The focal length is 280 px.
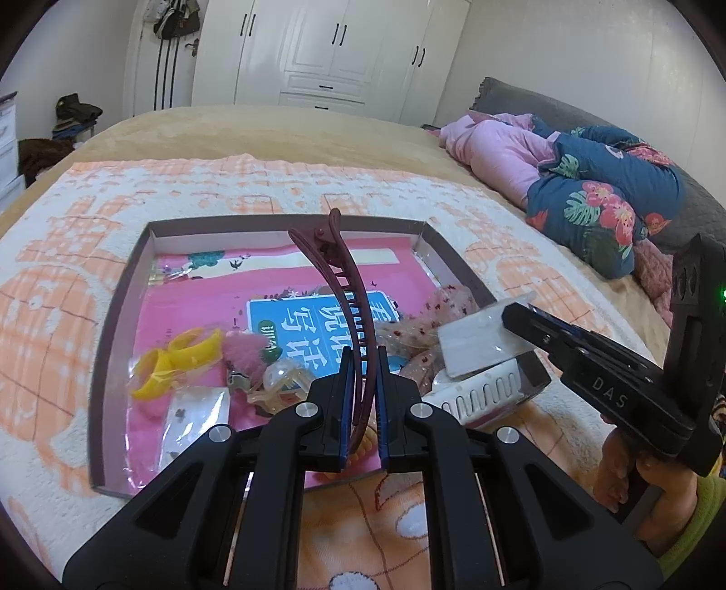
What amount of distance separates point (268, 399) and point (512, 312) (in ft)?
0.504

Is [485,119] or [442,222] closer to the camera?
[442,222]

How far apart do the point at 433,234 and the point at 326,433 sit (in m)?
0.274

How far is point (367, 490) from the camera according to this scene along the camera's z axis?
0.130 metres

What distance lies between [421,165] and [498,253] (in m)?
0.450

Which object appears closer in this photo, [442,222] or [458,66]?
[442,222]

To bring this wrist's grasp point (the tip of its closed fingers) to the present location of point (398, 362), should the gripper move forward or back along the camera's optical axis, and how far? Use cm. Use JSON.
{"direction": "forward", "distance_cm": 6.9}

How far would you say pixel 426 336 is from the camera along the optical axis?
0.197m

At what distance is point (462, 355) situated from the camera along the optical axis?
17.1 centimetres

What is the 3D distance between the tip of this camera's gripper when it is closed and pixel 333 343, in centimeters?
7.3

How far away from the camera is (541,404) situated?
19.6 centimetres

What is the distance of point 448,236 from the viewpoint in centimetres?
37.8

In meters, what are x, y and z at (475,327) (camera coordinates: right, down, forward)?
(0.077, 0.026, 0.179)

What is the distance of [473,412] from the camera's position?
0.471ft

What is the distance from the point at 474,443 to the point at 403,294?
0.202 m

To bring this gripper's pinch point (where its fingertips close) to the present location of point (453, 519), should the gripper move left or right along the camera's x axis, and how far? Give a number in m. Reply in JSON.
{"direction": "right", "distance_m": 0.018}

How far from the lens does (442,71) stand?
2090mm

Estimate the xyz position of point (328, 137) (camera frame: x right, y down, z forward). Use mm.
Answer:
(-103, -459, 752)

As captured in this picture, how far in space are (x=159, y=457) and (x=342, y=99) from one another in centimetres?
271.8

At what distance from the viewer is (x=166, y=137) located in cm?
53.6

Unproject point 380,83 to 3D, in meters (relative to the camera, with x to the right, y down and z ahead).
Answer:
(0.162, -1.917, 2.087)

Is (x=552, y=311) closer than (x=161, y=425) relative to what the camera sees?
No

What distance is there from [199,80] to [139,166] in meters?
2.157

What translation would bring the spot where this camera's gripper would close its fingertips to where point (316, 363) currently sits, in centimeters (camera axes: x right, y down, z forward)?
(-3.1, 1.6, 5.4)

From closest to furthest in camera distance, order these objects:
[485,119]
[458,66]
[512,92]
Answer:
[485,119] < [512,92] < [458,66]

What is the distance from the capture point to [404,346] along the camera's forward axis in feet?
0.651

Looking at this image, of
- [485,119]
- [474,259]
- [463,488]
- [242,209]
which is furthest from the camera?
[485,119]
